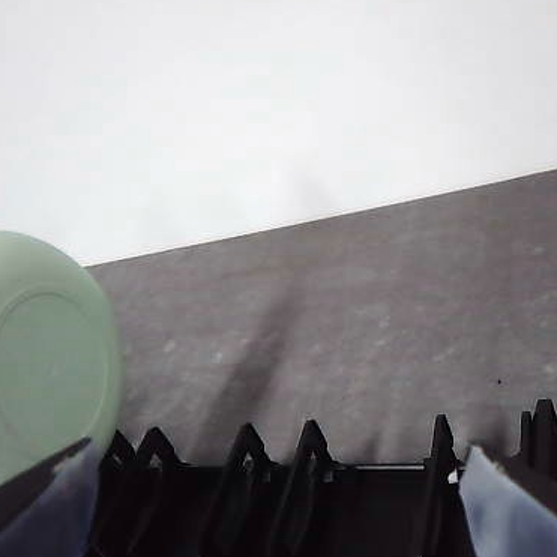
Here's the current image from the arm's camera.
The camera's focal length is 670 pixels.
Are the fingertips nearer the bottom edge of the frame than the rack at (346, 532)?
no
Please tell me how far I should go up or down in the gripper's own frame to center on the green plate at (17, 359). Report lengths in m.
down: 0.102 metres
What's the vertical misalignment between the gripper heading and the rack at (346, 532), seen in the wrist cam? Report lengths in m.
down: 0.238 metres
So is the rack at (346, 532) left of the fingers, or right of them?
right
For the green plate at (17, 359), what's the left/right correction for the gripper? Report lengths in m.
left: 0.166 metres
